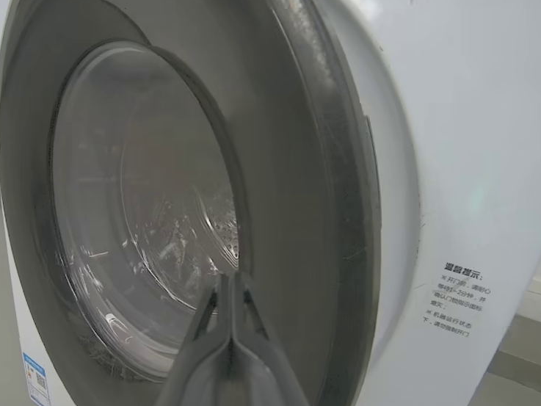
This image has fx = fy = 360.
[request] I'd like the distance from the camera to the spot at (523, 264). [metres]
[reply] 0.226 m
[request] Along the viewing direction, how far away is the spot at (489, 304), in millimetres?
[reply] 235 mm
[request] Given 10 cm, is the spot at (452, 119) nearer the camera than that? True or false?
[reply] False
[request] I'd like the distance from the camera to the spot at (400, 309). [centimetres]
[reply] 27.1 cm
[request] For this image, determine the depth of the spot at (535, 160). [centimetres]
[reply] 21.8 cm
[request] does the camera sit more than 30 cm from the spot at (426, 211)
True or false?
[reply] False
